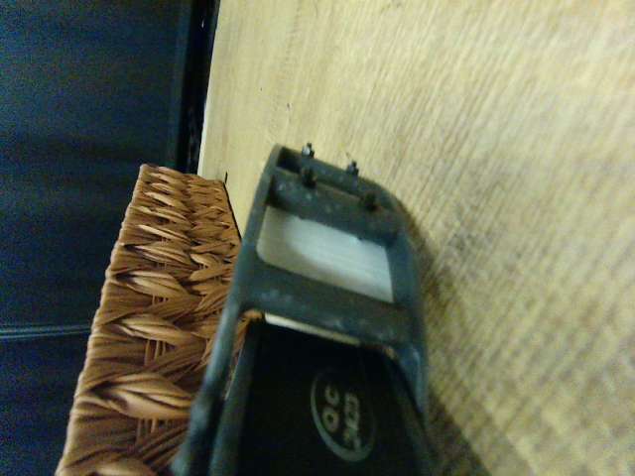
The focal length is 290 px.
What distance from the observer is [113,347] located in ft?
0.392

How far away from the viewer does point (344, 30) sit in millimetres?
113

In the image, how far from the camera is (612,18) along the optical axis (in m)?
0.043

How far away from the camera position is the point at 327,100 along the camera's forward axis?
0.394ft

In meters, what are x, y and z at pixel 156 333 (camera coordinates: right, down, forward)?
(-0.060, 0.052, 0.128)

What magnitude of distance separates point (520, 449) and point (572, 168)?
49 mm

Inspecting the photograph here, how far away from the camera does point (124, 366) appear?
11.4 centimetres

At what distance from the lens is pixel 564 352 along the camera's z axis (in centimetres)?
4.5

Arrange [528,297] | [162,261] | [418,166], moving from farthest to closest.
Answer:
[162,261] → [418,166] → [528,297]

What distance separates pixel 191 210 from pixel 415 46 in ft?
0.640

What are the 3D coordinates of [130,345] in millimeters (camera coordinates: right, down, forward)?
(-68, 54, 122)

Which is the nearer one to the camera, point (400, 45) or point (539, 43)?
point (539, 43)

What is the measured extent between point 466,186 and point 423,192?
0.011m

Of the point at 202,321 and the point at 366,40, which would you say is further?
the point at 202,321

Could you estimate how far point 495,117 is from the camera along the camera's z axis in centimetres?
5.8

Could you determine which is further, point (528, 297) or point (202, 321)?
point (202, 321)

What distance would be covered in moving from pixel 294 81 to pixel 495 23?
0.110 m

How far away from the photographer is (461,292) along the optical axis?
0.062 m

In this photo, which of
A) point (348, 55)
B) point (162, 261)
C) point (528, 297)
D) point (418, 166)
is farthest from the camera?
point (162, 261)

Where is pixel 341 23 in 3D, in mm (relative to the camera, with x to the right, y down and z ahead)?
(19, -76, 115)

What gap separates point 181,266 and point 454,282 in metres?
0.144

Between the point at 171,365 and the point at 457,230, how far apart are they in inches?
4.61

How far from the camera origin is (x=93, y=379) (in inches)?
4.24
